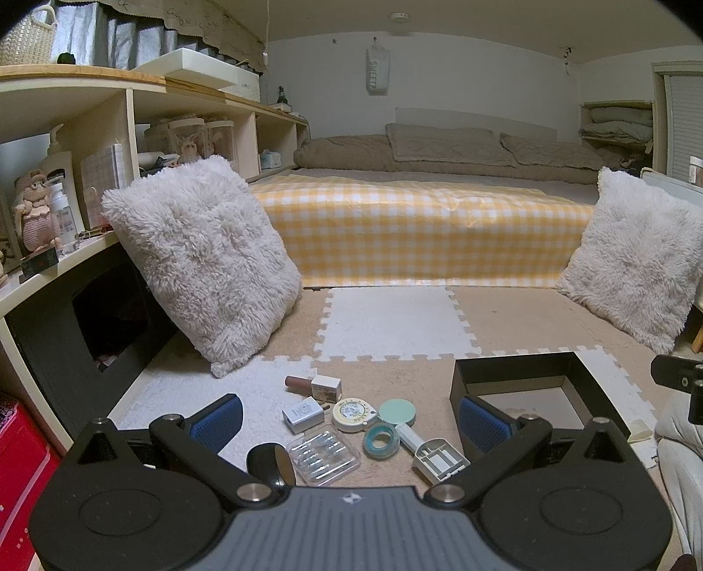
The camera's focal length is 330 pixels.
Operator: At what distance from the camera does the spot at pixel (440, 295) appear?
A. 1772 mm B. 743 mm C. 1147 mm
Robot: B
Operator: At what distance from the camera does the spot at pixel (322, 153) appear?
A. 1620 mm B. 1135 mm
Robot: A
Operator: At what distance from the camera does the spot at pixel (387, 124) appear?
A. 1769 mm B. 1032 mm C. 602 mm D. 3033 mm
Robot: A
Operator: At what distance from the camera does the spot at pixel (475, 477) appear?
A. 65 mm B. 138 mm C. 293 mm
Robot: A
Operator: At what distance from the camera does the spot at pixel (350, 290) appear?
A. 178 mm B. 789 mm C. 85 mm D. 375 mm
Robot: B
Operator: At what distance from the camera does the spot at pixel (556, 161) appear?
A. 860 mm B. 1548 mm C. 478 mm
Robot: B
